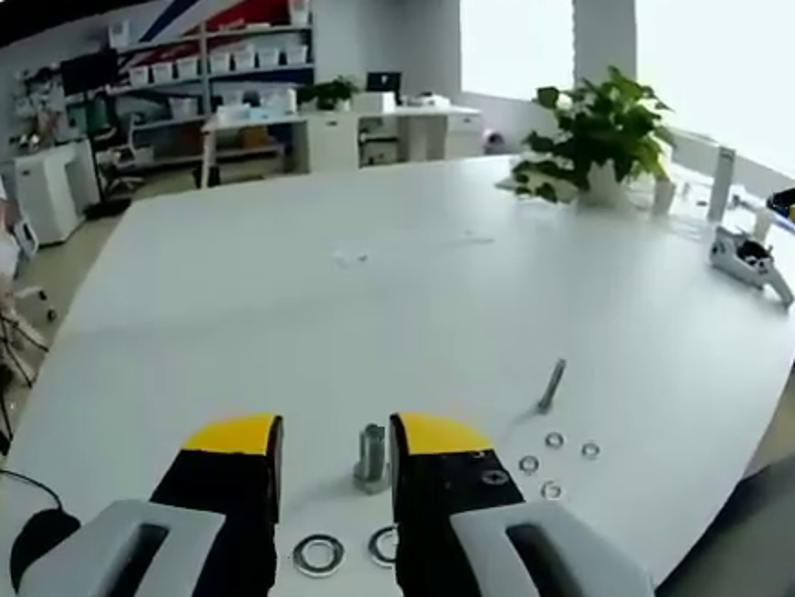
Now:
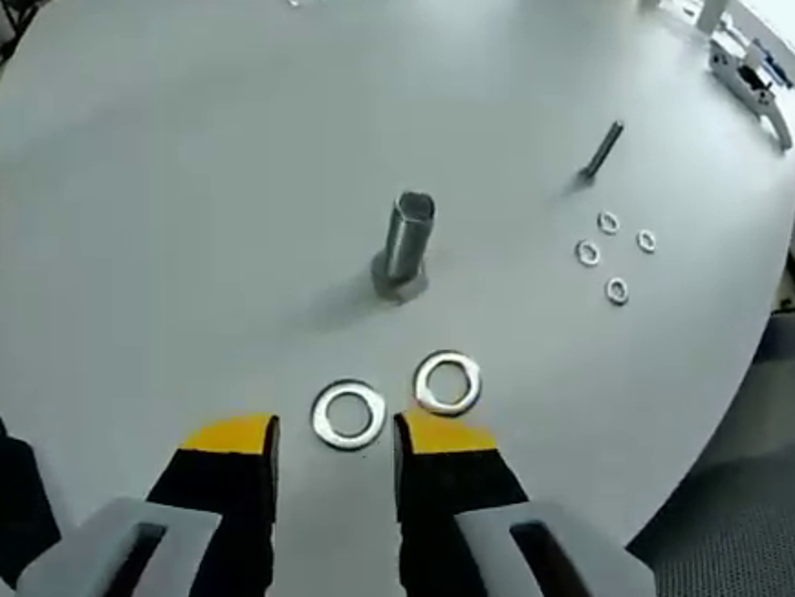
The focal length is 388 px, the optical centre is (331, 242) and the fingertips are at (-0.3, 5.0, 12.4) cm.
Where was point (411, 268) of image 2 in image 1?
[374, 470]
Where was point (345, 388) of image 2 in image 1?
[320, 540]
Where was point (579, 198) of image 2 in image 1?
[533, 423]
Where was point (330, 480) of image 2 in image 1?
out of view
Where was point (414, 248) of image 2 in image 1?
[373, 456]
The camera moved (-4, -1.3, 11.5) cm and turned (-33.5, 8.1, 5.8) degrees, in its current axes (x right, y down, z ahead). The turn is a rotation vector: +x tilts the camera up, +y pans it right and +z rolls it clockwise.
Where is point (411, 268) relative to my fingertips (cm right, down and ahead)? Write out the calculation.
Match in image 1: (374, 470)
Lens distortion: too large to triangulate
Depth by eye: about 19.3 cm
Right of the camera = (x - centre x) * depth / focal length = (411 - 331) * 19.3 / 388 = 4.0 cm
Down from the camera = (y - centre y) * depth / focal length = (268 - 242) * 19.3 / 388 = 1.3 cm
From the fingertips = (right, down, depth) - fingertips = (4.0, 1.3, 19.3) - (-0.3, 5.0, 12.4) = (4.3, -3.7, 6.9) cm
Between the fingers? no
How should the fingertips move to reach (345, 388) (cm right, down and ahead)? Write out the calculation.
Match in image 1: (320, 540)
Lens distortion: too large to triangulate
Depth by eye: about 18.8 cm
Right of the camera: about 0.7 cm
Down from the camera: about 7.5 cm
From the fingertips = (right, down, depth) - fingertips = (0.7, 7.5, 18.8) - (-0.3, 5.0, 12.4) = (1.0, 2.5, 6.4) cm
Between the fingers? no
